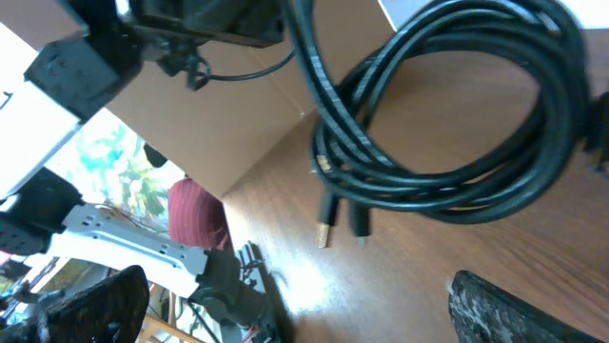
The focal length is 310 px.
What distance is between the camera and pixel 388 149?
66.5 centimetres

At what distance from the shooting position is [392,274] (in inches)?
18.37

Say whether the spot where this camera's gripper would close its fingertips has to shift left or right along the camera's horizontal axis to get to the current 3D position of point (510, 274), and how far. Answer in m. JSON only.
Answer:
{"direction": "right", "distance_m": 0.252}

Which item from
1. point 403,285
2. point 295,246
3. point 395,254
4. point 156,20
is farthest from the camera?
point 295,246

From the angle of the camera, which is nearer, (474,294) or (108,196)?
(474,294)

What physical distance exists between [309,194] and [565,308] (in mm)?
496

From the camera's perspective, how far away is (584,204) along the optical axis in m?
0.369

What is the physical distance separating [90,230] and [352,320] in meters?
0.388

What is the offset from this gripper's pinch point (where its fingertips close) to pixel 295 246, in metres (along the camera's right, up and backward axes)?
(-0.013, -0.122, -0.552)

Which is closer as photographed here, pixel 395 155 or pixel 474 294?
pixel 474 294

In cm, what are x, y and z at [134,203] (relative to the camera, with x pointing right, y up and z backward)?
(-138.1, -26.6, -253.8)

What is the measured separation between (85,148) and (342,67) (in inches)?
84.57

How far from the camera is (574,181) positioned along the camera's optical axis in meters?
0.393

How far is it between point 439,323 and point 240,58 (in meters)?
0.825

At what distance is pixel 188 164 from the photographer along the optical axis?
3.188 feet

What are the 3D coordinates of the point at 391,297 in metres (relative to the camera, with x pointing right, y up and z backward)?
(0.129, -0.182, -0.444)

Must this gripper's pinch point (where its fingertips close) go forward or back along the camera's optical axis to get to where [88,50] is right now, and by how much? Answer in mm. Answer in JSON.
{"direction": "forward", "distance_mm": 145}

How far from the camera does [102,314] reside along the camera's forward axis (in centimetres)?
7.3

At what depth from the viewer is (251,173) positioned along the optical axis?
1016 millimetres

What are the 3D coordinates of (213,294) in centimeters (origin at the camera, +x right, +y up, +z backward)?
(-13.1, -18.3, -45.6)

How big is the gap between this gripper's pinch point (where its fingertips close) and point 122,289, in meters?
0.049

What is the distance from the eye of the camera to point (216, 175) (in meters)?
1.016

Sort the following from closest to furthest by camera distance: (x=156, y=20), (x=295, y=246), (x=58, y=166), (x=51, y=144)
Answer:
(x=156, y=20)
(x=51, y=144)
(x=295, y=246)
(x=58, y=166)

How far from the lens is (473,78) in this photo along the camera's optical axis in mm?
646

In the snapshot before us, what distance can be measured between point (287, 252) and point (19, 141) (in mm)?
475

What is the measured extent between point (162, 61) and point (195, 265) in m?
0.313

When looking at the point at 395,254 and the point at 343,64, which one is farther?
the point at 343,64
